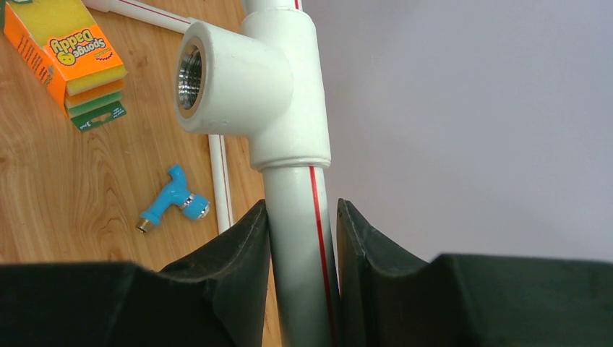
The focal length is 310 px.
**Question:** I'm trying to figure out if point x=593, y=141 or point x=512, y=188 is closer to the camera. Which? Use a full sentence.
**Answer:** In the comparison between point x=593, y=141 and point x=512, y=188, the closer to the camera is point x=593, y=141.

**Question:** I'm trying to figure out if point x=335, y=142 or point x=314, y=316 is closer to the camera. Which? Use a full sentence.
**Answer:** In the comparison between point x=335, y=142 and point x=314, y=316, the closer to the camera is point x=314, y=316.

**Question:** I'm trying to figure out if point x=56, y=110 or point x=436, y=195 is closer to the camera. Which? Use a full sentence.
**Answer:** In the comparison between point x=56, y=110 and point x=436, y=195, the closer to the camera is point x=56, y=110.

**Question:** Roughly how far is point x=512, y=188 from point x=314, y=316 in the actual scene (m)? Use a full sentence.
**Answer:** The Euclidean distance from point x=512, y=188 to point x=314, y=316 measures 0.429 metres.

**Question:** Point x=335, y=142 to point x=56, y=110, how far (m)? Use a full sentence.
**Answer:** In the real scene, point x=335, y=142 and point x=56, y=110 are separated by 0.434 metres, point to point.

